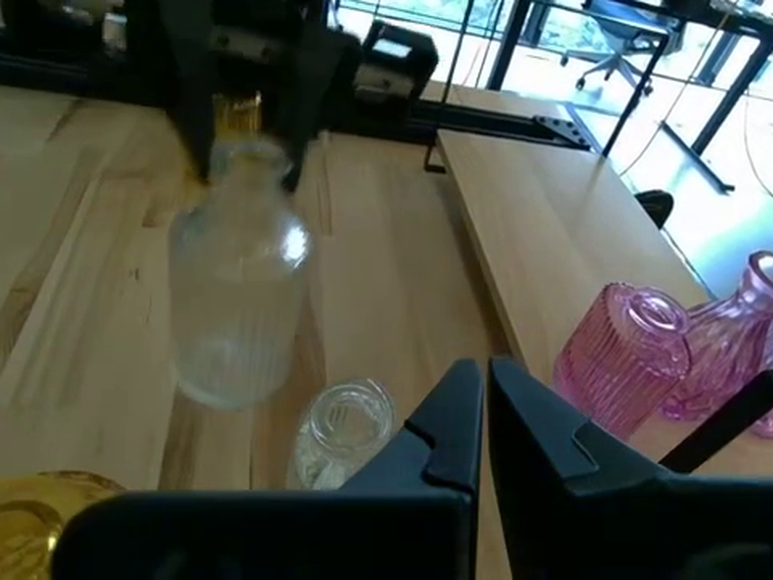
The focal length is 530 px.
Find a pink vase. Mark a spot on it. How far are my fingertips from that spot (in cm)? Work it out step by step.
Where the fingertips would meet: pixel (484, 379), depth ≈ 10.9 cm
Pink vase: pixel (622, 361), depth ≈ 27.0 cm
Ahead = object depth - fingertip depth = 27.0 - 10.9 = 16.1 cm
Right of the fingertips ≈ 8.7 cm
Down from the fingertips ≈ 1.8 cm
Straight-line distance = √(ahead² + right² + down²) = √(16.1² + 8.7² + 1.8²) = 18.4 cm
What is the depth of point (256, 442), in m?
0.294
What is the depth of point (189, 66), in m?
0.203
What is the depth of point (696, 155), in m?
3.073
